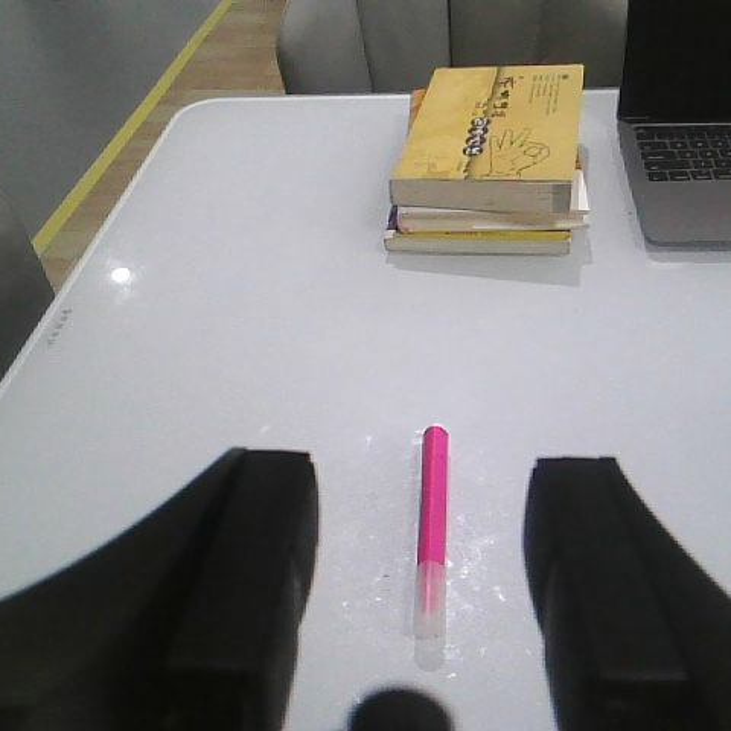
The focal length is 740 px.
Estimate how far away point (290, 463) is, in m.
0.111
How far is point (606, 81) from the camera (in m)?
1.015
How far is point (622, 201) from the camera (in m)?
0.669
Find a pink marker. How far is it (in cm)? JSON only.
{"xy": [431, 555], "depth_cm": 39.9}
